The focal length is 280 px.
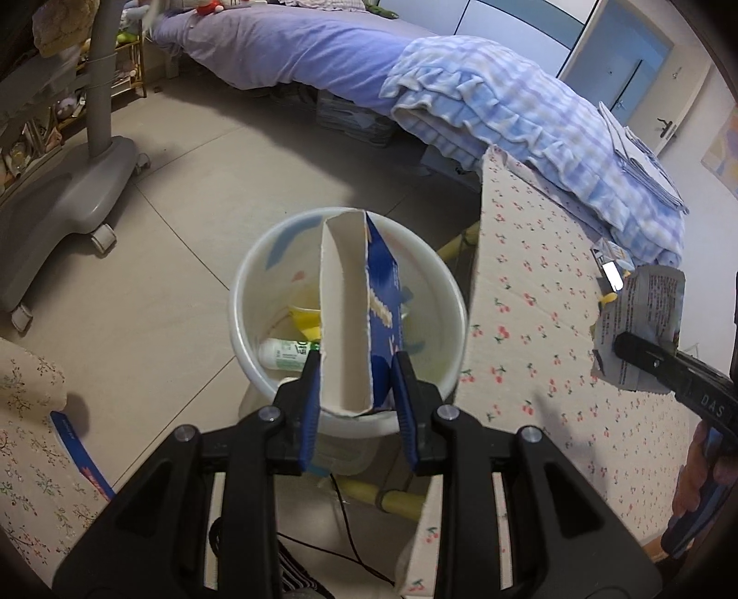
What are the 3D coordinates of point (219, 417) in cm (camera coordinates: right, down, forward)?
(-22.3, 20.7, 38.8)

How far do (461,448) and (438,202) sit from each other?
0.823m

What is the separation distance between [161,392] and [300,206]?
506mm

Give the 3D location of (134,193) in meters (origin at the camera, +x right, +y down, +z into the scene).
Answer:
(-0.597, -0.258, 0.553)

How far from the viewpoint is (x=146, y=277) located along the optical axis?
46.5 centimetres

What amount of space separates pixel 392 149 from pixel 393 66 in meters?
0.416

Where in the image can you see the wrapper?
[641,323]

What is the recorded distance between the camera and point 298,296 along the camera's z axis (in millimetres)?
315

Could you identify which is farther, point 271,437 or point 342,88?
point 342,88

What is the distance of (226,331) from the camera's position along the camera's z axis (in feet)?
1.523

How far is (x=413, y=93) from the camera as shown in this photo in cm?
42.2

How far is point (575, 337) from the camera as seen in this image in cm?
24.2

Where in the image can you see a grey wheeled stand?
(69,184)

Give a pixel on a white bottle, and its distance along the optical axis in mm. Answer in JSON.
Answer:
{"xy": [286, 355], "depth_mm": 300}

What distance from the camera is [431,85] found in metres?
0.395

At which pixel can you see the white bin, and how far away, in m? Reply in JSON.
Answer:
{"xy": [240, 286], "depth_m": 0.182}

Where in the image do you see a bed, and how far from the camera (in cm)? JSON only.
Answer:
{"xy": [323, 46], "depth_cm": 50.8}

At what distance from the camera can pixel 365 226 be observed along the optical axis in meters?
0.125

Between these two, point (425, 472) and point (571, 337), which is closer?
point (425, 472)

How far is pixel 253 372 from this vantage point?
0.158 m

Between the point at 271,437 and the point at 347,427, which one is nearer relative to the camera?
the point at 271,437

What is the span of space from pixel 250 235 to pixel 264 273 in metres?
0.396
